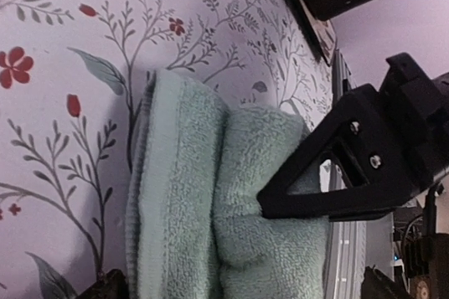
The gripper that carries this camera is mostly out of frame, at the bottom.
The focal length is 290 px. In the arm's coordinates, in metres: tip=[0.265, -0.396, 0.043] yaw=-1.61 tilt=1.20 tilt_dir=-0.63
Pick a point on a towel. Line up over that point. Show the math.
Towel: at (273, 259)
Spot straight below the gripper: (197, 285)
Error right in the picture ≈ 0.020 m
Error up in the picture ≈ 0.012 m
Picture right, in the arm's axes = (cos(yaw), sin(yaw)) = (cos(-1.61), sin(-1.61)) = (-0.039, -0.999)
Picture up, in the arm's axes = (-sin(yaw), cos(yaw)) = (0.999, -0.039)
Move = error right × picture right + error up × picture up = 0.020 × (-0.039, -0.999) + 0.012 × (0.999, -0.039) = (0.011, -0.020) m
Target = tip + move = (0.265, -0.396) + (0.011, -0.020) = (0.276, -0.416) m
Distance to move = √(0.011² + (-0.020)²) = 0.023 m
Lined up to begin with (within 0.02 m)? 0.023 ≥ 0.02, so no
